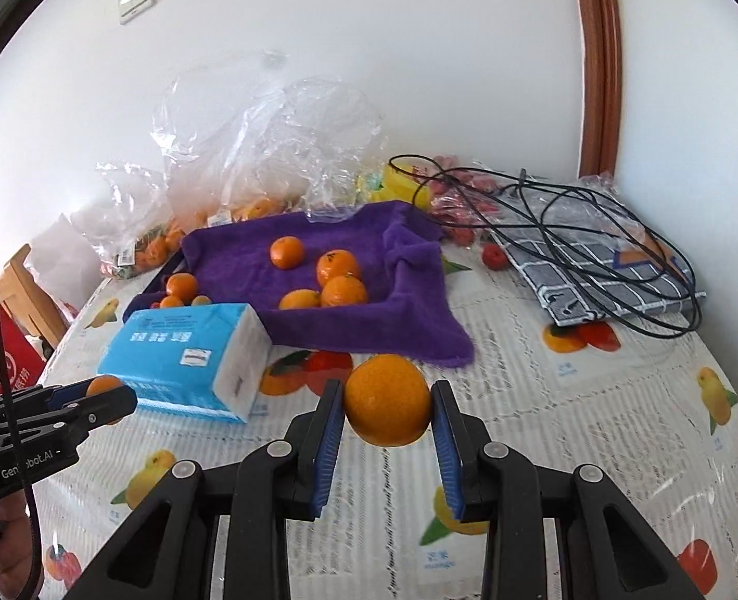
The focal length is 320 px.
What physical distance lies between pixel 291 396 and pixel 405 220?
230 millimetres

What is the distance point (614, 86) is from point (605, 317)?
0.437m

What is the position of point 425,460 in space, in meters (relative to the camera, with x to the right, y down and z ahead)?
(0.035, 0.104, 0.187)

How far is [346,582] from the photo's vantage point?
0.421 feet

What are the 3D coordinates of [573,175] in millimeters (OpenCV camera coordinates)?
(394, -248, 500)

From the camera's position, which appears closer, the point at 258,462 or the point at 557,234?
the point at 258,462

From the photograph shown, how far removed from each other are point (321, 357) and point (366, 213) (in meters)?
0.219

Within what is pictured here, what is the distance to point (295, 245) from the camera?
36.6 cm

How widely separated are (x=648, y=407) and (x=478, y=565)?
178 millimetres

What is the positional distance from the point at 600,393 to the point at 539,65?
1.695ft

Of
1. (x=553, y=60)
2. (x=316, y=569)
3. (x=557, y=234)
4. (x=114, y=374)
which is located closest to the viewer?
(x=316, y=569)

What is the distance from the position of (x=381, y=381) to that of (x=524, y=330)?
19.7 cm

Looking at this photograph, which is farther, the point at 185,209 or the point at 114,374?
the point at 185,209

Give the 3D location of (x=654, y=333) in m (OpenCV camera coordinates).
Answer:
(0.276, 0.030, 0.218)

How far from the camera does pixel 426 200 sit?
1.343 ft

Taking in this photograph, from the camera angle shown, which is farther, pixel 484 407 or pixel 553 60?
pixel 553 60

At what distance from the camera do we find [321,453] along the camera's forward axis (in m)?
0.078

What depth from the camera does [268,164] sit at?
1.288ft

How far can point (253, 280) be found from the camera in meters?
0.367

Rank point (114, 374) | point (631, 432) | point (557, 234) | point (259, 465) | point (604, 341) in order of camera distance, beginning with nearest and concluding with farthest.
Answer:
point (259, 465)
point (631, 432)
point (114, 374)
point (604, 341)
point (557, 234)

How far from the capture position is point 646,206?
1.180 ft

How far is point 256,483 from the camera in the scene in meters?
0.063

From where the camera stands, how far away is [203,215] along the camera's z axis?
1.491 ft
